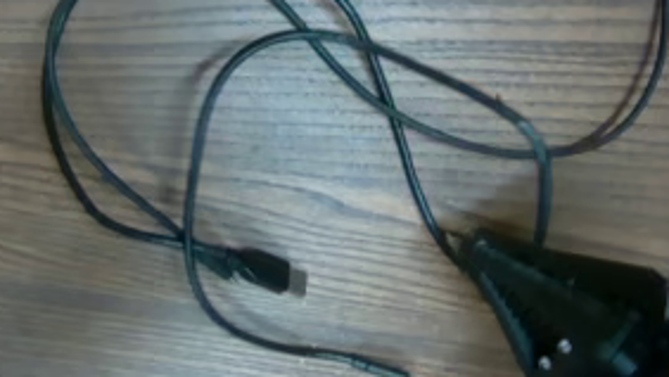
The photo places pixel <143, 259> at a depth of 37.9 centimeters.
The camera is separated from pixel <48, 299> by 37.1 centimeters.
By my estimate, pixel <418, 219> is 40.6 centimeters from the camera.
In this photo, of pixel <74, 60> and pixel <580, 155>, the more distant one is pixel <580, 155>.
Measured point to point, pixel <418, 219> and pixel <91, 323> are 17.5 centimeters apart.
